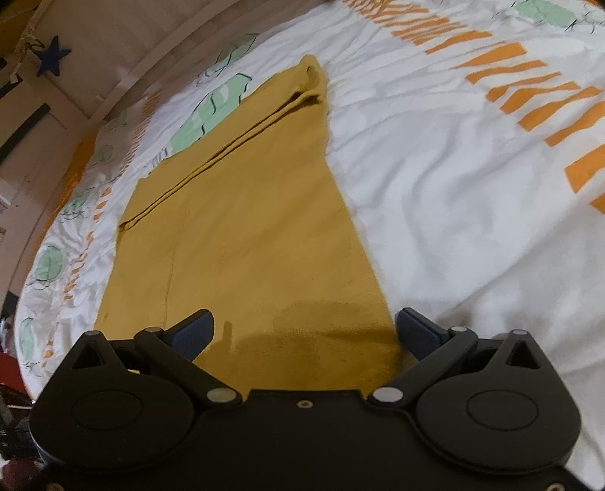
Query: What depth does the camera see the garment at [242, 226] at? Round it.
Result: about 23cm
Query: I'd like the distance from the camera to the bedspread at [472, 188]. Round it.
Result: about 14cm
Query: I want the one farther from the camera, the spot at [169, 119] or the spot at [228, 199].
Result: the spot at [169, 119]
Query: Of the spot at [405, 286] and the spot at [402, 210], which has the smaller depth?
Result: the spot at [405, 286]
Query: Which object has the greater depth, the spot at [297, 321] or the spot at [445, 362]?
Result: the spot at [297, 321]
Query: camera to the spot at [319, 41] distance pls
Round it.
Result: about 43cm
